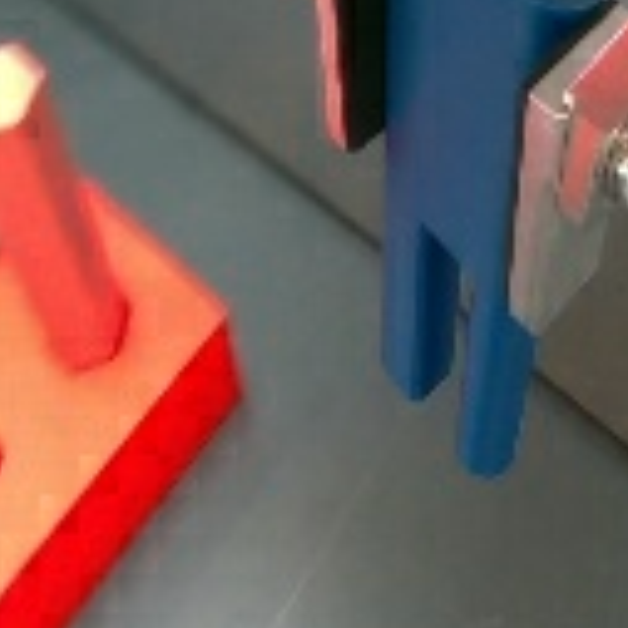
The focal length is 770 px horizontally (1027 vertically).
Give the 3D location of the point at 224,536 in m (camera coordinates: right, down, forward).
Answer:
(-0.039, 0.075, 0.351)

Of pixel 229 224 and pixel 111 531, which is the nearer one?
pixel 111 531

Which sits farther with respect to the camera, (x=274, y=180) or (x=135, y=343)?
(x=274, y=180)

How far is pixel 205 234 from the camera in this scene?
0.429 m

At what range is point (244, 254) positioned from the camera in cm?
42.1

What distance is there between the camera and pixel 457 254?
0.486 feet

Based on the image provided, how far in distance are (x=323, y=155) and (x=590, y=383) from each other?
0.552ft

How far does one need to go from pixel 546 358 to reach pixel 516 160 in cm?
25.5

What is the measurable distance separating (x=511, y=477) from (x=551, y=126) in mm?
266

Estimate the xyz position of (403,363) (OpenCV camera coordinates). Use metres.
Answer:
(0.022, 0.009, 0.185)

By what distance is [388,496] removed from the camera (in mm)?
353

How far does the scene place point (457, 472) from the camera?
35.5 centimetres

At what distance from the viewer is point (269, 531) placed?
0.350 metres

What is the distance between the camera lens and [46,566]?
0.311 m

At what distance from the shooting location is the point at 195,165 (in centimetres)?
45.2

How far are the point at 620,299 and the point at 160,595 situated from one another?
0.746 feet

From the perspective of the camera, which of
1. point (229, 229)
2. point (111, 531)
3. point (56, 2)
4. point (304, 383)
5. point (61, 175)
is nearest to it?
point (61, 175)

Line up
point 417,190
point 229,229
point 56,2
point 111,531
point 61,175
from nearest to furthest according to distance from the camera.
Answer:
point 417,190 → point 61,175 → point 111,531 → point 229,229 → point 56,2

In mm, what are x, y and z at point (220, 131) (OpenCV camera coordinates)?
(-53, -80, 463)

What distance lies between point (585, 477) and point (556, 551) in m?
0.033

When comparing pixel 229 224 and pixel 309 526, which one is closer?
pixel 309 526

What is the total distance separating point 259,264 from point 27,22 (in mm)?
216

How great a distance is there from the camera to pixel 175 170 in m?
0.451
